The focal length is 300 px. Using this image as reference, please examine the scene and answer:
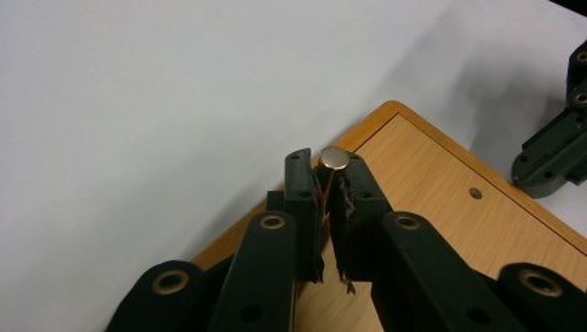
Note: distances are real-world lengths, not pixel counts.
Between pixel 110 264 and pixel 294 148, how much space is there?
9.1 cm

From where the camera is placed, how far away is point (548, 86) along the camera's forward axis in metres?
0.225

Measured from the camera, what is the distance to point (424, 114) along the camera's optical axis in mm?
183

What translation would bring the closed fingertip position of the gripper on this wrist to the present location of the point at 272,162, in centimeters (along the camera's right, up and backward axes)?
(-2.0, 0.8, -3.1)

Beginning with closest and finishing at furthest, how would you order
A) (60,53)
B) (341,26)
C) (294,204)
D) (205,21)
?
(294,204)
(60,53)
(205,21)
(341,26)

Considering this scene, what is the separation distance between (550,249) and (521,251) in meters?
0.026

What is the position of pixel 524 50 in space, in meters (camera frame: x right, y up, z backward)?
(0.195, 0.097, -0.250)

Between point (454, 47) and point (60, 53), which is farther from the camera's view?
point (454, 47)

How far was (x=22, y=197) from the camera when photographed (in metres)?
0.115

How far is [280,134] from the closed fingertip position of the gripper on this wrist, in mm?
50

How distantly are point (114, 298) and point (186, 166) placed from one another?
57mm

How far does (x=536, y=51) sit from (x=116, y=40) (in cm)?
32.0

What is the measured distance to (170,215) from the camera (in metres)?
0.121

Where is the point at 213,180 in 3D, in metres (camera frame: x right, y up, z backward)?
(-0.035, -0.007, -0.133)

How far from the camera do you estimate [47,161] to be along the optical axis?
0.410 ft

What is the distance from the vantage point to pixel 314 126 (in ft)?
0.528

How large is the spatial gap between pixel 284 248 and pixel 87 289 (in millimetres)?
83

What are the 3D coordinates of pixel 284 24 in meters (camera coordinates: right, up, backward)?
(-0.005, 0.098, -0.208)

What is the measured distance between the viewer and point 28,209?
0.113 meters

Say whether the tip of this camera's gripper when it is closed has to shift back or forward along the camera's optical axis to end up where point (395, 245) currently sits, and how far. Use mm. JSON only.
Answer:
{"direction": "back", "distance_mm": 50}

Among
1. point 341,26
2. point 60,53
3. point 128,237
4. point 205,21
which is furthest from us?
point 341,26

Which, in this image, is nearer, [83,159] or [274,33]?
[83,159]

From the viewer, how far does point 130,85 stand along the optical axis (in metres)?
0.155

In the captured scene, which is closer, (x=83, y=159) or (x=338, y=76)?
(x=83, y=159)

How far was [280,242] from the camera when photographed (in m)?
0.064

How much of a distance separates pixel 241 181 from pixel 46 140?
3.42 inches

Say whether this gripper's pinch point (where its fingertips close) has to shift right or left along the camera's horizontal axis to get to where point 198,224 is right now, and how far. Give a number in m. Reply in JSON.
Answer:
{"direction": "left", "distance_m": 0.048}
